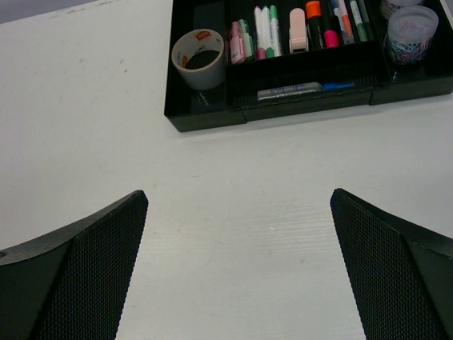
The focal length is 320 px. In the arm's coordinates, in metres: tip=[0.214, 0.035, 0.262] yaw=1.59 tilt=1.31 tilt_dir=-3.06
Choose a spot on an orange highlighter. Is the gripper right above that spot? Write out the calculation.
Orange highlighter: at (314, 22)
Spot straight below the gripper: (289, 253)
Error right in the image ≈ 0.060 m
Error up in the image ≈ 0.333 m
Image right, in the arm's axes = (cos(yaw), sin(yaw)) = (cos(1.59), sin(1.59)) = (-0.019, 1.000)
Image up, in the arm's axes = (-sin(yaw), cos(yaw)) = (-1.000, -0.019)
Move = error right × image right + error up × image up = 0.060 × (-0.019, 1.000) + 0.333 × (-1.000, -0.019) = (-0.334, 0.054) m
New position = tip + move = (0.214, 0.035) + (-0.334, 0.054) = (-0.120, 0.089) m
Distance to move = √((-0.334)² + 0.054²) = 0.338 m
Lined up (within 0.02 m)? 0.338 ≥ 0.02, so no
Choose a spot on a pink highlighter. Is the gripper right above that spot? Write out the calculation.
Pink highlighter: at (330, 36)
Spot straight below the gripper: (289, 253)
Error right in the image ≈ 0.080 m
Error up in the image ≈ 0.294 m
Image right, in the arm's axes = (cos(yaw), sin(yaw)) = (cos(1.59), sin(1.59)) = (-0.019, 1.000)
Image up, in the arm's axes = (-sin(yaw), cos(yaw)) = (-1.000, -0.019)
Move = error right × image right + error up × image up = 0.080 × (-0.019, 1.000) + 0.294 × (-1.000, -0.019) = (-0.296, 0.074) m
New position = tip + move = (0.214, 0.035) + (-0.296, 0.074) = (-0.082, 0.109) m
Distance to move = √((-0.296)² + 0.074²) = 0.305 m
Lined up (within 0.02 m)? 0.305 ≥ 0.02, so no
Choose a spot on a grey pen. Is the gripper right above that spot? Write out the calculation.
Grey pen: at (291, 90)
Spot straight below the gripper: (289, 253)
Error right in the image ≈ 0.018 m
Error up in the image ≈ 0.211 m
Image right, in the arm's axes = (cos(yaw), sin(yaw)) = (cos(1.59), sin(1.59)) = (-0.019, 1.000)
Image up, in the arm's axes = (-sin(yaw), cos(yaw)) = (-1.000, -0.019)
Move = error right × image right + error up × image up = 0.018 × (-0.019, 1.000) + 0.211 × (-1.000, -0.019) = (-0.211, 0.014) m
New position = tip + move = (0.214, 0.035) + (-0.211, 0.014) = (0.003, 0.049) m
Distance to move = √((-0.211)² + 0.014²) = 0.211 m
Lined up (within 0.02 m)? 0.211 ≥ 0.02, so no
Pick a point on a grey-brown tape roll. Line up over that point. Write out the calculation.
Grey-brown tape roll: at (199, 59)
Spot straight below the gripper: (289, 253)
Error right in the image ≈ -0.129 m
Error up in the image ≈ 0.310 m
Image right, in the arm's axes = (cos(yaw), sin(yaw)) = (cos(1.59), sin(1.59)) = (-0.019, 1.000)
Image up, in the arm's axes = (-sin(yaw), cos(yaw)) = (-1.000, -0.019)
Move = error right × image right + error up × image up = -0.129 × (-0.019, 1.000) + 0.310 × (-1.000, -0.019) = (-0.308, -0.135) m
New position = tip + move = (0.214, 0.035) + (-0.308, -0.135) = (-0.094, -0.100) m
Distance to move = √((-0.308)² + (-0.135)²) = 0.336 m
Already lined up (within 0.02 m)? 0.336 ≥ 0.02, so no
